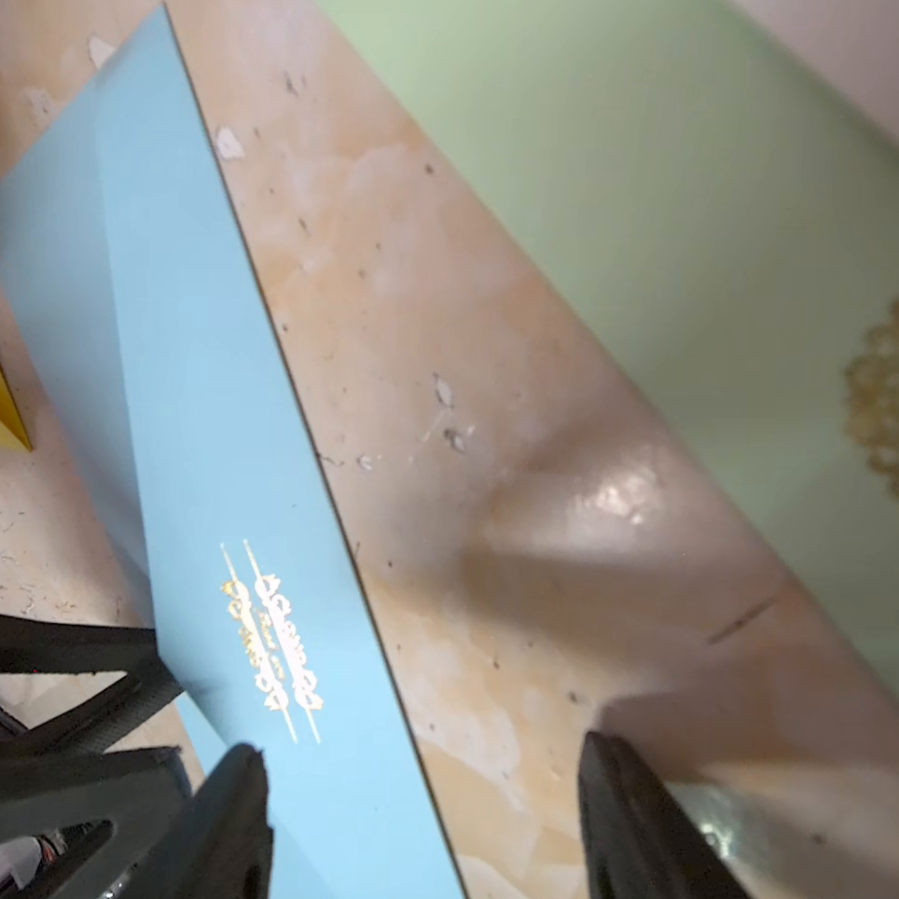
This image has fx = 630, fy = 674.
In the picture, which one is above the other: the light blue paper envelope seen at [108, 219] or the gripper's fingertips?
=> the light blue paper envelope seen at [108, 219]
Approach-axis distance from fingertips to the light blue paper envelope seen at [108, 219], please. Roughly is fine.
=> about 7 cm
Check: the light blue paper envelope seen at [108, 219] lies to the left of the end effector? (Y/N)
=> Y
